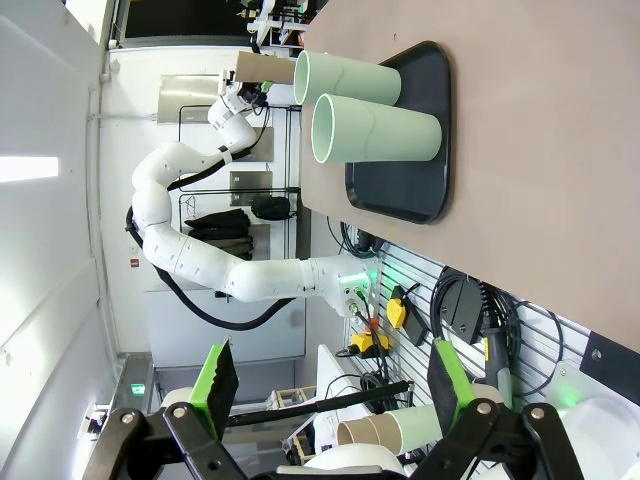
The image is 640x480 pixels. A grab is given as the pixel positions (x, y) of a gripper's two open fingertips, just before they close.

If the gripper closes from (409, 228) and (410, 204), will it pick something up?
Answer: Yes

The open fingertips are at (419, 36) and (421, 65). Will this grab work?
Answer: Yes

